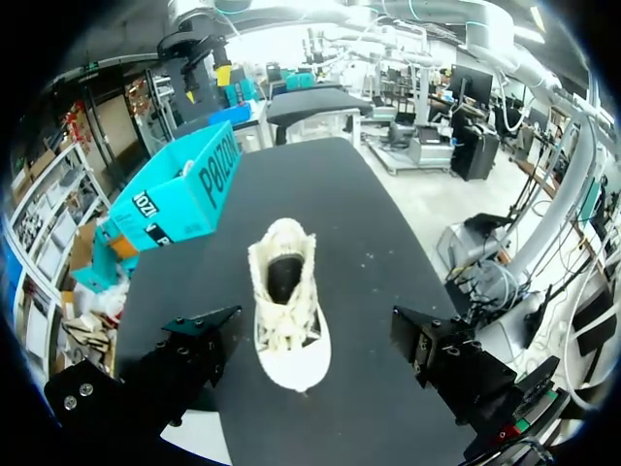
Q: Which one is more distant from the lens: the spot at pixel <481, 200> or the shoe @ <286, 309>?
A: The spot at pixel <481, 200>.
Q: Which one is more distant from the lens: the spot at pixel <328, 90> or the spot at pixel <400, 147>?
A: The spot at pixel <400, 147>.
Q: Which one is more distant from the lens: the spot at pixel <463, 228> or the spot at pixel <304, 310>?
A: The spot at pixel <463, 228>.
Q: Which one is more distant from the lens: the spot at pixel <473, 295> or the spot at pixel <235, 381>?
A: The spot at pixel <473, 295>.
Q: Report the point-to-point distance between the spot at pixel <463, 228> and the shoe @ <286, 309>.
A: Roughly 106.4 centimetres.
